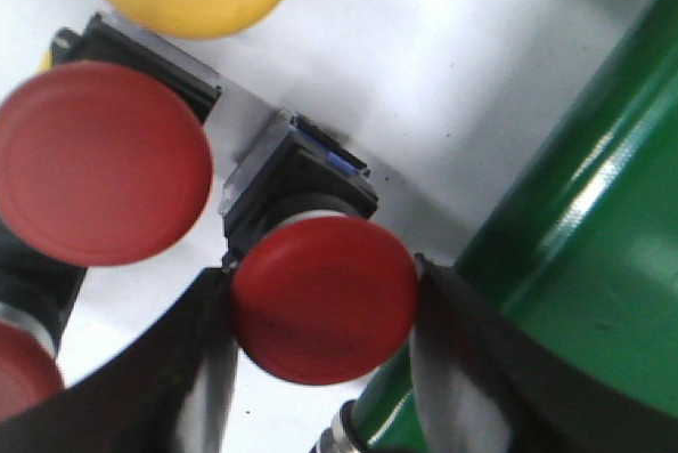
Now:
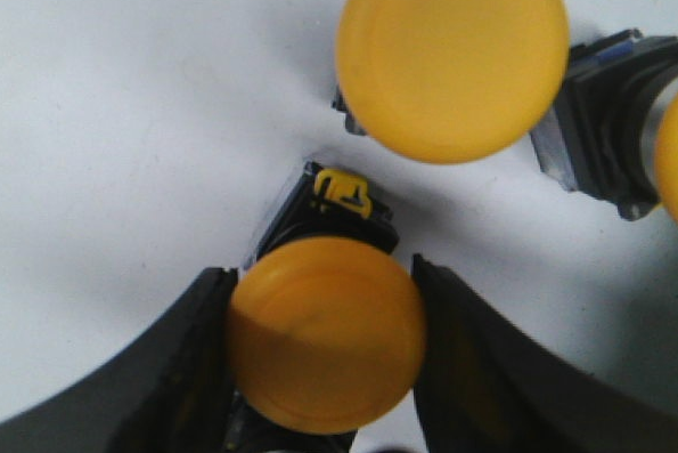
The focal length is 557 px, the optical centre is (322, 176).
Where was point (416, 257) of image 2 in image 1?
on the gripper
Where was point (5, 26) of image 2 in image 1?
out of view
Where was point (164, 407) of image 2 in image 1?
on the gripper
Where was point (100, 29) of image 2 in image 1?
out of view
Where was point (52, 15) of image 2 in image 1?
out of view
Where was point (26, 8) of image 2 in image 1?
out of view
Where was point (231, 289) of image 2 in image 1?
on the gripper
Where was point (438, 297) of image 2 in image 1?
on the gripper
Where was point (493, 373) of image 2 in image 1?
on the gripper
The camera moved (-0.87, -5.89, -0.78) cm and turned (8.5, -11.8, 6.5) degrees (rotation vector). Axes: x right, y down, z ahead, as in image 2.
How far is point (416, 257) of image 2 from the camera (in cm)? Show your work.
In image 1: it moves with the camera, so can't triangulate
Estimated depth ≈ 12.9 cm
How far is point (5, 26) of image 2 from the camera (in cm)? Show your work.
In image 1: out of view, so can't triangulate
Estimated depth ≈ 15.9 cm
